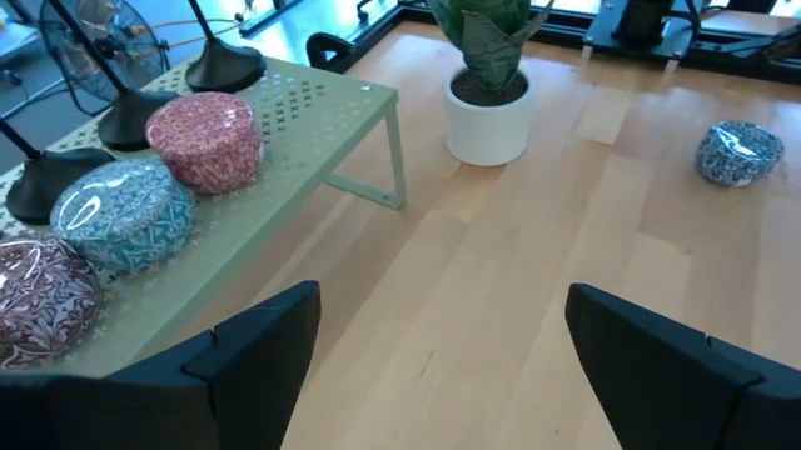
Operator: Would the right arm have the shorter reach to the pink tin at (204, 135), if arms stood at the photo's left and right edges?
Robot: No
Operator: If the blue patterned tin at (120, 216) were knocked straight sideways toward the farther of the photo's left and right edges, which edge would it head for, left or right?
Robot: Right
